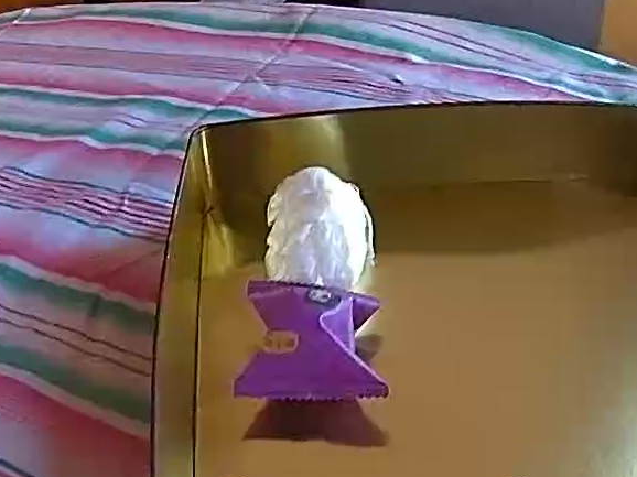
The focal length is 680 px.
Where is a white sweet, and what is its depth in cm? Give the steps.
Location: (319, 221)
Endpoints: (267, 226), (371, 229)
Size in pixels = √((371 - 267)² + (229 - 226)²) = 104 px
True size ≈ 4.7 cm
Depth = focal length × true size / size in pixels = 680 × 4.7 / 104 = 30.7 cm
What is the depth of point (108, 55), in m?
0.516
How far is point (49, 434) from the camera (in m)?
0.258
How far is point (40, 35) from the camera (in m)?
0.558
